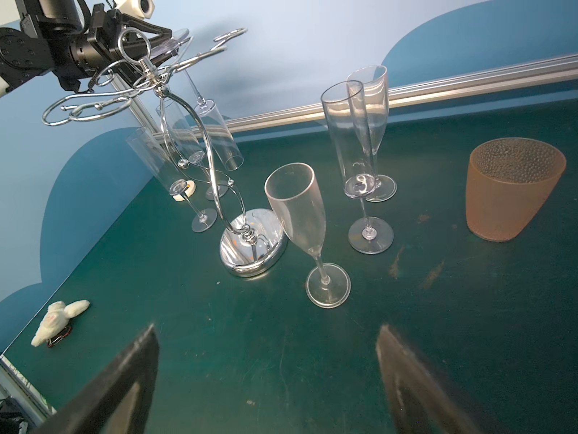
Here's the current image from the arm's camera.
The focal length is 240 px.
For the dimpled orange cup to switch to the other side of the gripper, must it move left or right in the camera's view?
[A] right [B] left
[B] left
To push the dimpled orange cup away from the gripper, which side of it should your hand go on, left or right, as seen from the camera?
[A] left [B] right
[A] left
